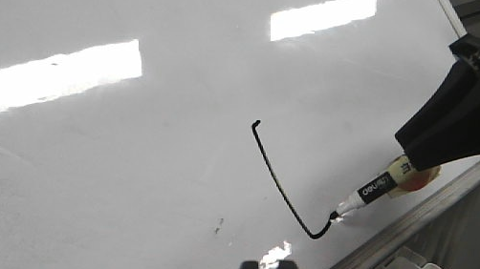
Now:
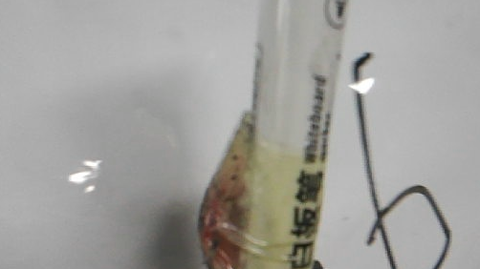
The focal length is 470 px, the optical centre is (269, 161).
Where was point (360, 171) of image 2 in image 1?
[262, 173]
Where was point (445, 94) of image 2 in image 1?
[298, 131]
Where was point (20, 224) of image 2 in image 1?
[114, 206]
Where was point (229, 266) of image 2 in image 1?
moved
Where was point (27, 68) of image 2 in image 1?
[105, 145]
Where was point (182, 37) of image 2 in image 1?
[161, 125]
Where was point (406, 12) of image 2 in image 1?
[263, 98]
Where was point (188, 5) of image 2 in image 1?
[161, 112]
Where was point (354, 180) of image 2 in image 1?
[261, 178]
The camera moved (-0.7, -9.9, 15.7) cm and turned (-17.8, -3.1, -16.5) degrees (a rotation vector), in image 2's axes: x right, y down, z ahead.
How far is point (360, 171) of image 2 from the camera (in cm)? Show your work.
In image 1: (262, 173)
Lens distortion: small
With the camera's turn undone = (262, 173) rotated by (17.8, 3.1, 16.5) degrees = (306, 26)
Disparity in y = 26 - 171 = -145 px
Pixels from centre = 26 - 161 = -135 px
Depth = (focal length · move down - pixels from centre · move ahead) / disparity = (470 · (-9.9) - (-135) · 15.7) / (-145) = (-4653 - (-2119.5)) / (-145) = -2533.5 / (-145) = 17.5 cm
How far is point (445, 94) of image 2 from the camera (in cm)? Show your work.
In image 1: (298, 131)
Lens distortion: small
With the camera's turn undone = (298, 131) rotated by (17.8, 3.1, 16.5) degrees = (356, -8)
Disparity in y = -8 - 94 = -102 px
Pixels from centre = -8 - 161 = -169 px
Depth = (focal length · move down - pixels from centre · move ahead) / disparity = (470 · (-9.9) - (-169) · 15.7) / (-102) = (-4653 - (-2653.3)) / (-102) = -1999.7 / (-102) = 19.6 cm
